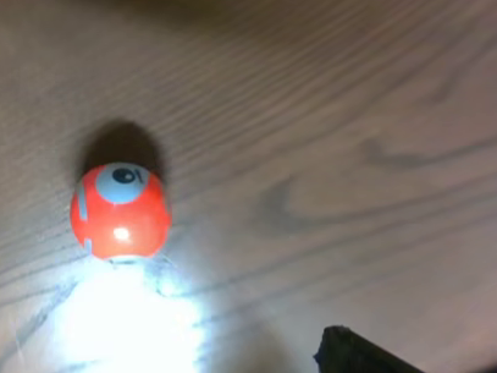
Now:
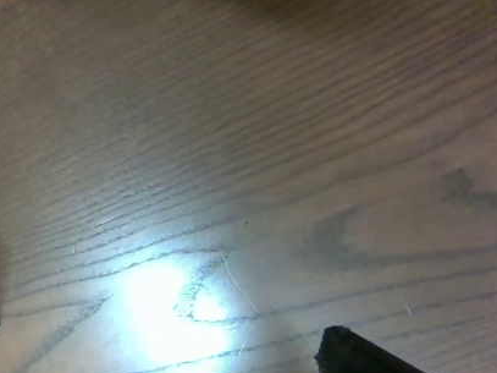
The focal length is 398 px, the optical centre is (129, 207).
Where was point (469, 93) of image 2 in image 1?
[370, 73]
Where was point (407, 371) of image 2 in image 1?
on the gripper
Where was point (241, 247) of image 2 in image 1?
[198, 221]
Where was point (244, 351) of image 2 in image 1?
[210, 322]
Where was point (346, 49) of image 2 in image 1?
[269, 40]
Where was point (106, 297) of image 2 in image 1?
[77, 282]
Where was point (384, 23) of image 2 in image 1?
[297, 18]
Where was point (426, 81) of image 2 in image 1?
[336, 64]
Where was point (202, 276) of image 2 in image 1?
[165, 252]
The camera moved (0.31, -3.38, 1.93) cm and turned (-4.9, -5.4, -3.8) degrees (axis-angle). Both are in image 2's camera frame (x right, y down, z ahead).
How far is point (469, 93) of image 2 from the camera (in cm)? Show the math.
Match in image 1: (370, 73)
Lens distortion: small
With the camera's turn undone = (370, 73) rotated by (4.9, 5.4, 3.8) degrees = (445, 43)
Parallax in y = 43 - 93 = -50 px
Pixels from centre = 43 - 207 = -164 px
Depth = (focal length · move down - pixels from centre · move ahead) / parallax = (398 · (-3.38) - (-164) · 1.93) / (-50) = (-1345.24 - (-316.52)) / (-50) = -1028.72 / (-50) = 20.6 cm
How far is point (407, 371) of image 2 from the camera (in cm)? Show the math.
Match in image 1: it moves with the camera, so can't triangulate
Depth by eye ≈ 6.9 cm
